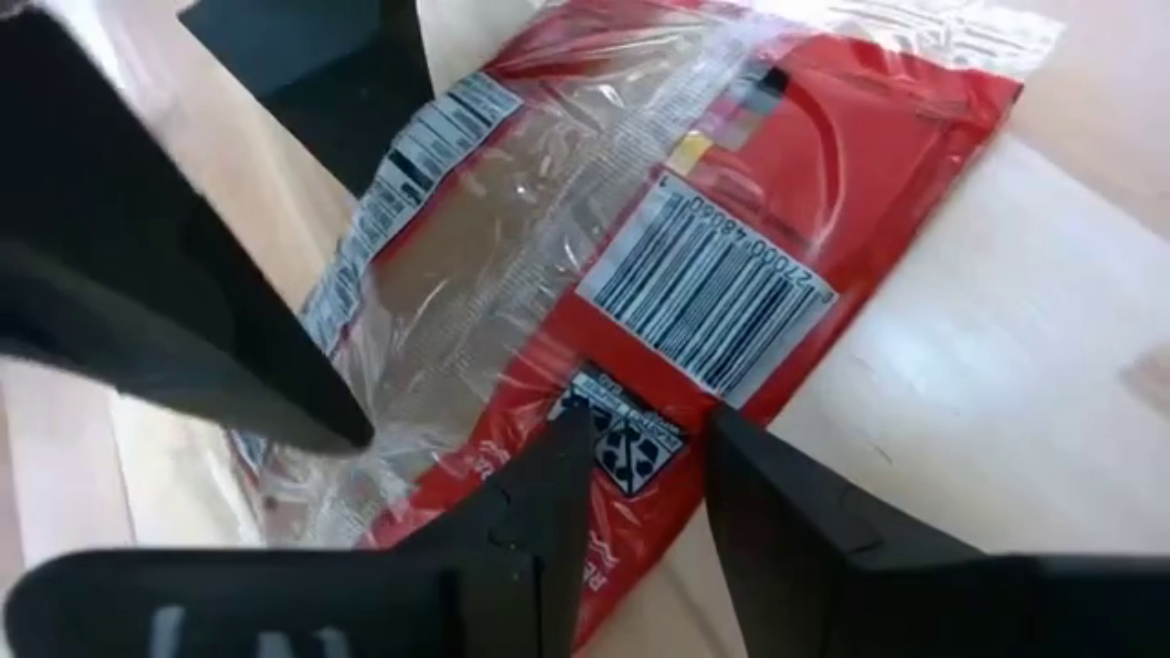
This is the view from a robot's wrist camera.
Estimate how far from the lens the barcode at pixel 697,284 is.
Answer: 10.3 centimetres
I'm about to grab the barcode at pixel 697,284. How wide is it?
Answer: 3.6 centimetres
